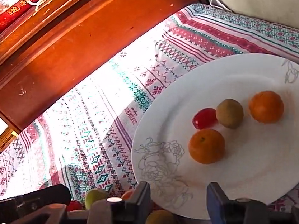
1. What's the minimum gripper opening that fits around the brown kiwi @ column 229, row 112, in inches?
approx. 1.1 in
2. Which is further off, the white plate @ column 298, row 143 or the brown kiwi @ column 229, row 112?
the brown kiwi
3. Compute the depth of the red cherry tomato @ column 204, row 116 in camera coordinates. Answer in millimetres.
approx. 265 mm
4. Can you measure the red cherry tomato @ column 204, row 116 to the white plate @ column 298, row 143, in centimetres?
approx. 9.6 cm
